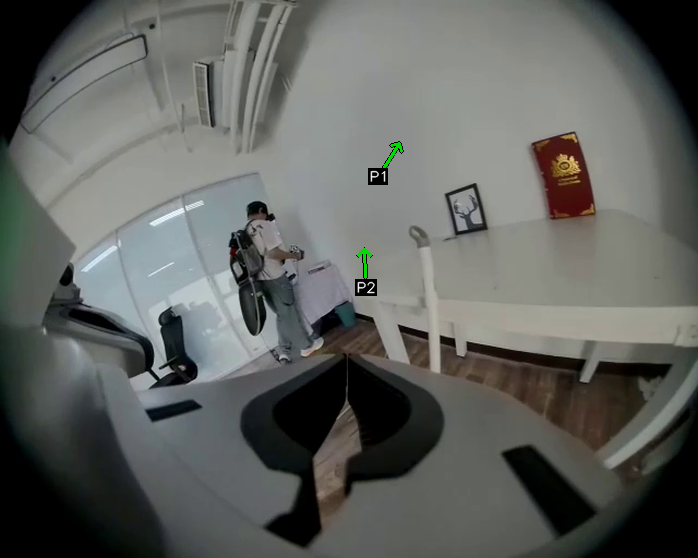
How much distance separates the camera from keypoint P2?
1.273 m.
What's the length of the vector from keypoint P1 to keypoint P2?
0.760 m.
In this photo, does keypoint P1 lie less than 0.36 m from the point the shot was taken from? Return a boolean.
False
